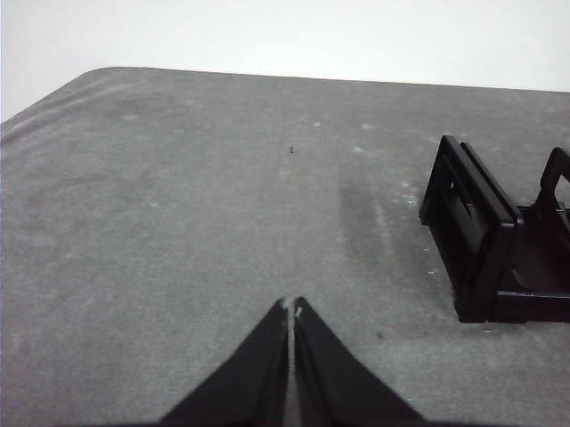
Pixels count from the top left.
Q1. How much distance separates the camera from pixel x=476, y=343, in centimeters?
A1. Roughly 24.7 cm.

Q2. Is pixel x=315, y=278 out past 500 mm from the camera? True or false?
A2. false

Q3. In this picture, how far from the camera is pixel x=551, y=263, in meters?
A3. 0.309 m or so.

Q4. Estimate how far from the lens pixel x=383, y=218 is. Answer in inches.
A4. Pixel x=383, y=218 sits about 13.9 in away.

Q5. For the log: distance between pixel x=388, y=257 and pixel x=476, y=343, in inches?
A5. Somewhere around 3.4 in.

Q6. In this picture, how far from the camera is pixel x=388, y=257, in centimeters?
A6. Around 31.0 cm.

